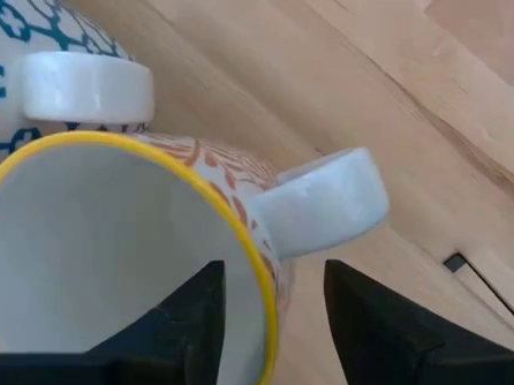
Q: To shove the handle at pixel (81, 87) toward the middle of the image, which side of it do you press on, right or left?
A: left
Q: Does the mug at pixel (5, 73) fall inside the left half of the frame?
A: yes
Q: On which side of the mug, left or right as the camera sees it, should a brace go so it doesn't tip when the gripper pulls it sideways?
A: right
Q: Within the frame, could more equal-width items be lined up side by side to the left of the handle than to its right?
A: no
